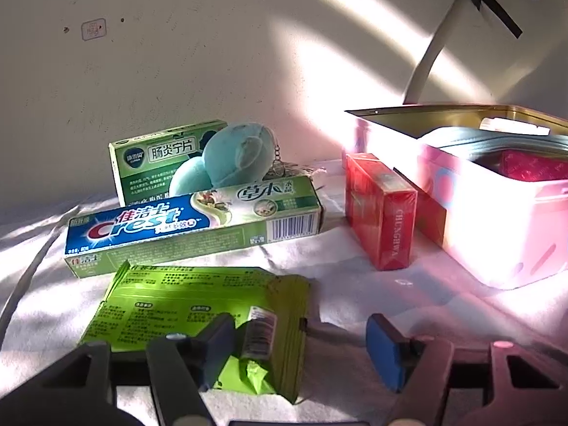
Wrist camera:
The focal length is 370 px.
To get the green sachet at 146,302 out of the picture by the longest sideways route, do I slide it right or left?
right
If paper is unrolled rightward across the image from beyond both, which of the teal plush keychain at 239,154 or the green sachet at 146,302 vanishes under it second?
the teal plush keychain
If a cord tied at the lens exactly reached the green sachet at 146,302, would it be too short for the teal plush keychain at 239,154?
yes
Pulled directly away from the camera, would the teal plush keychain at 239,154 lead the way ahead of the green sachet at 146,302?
yes
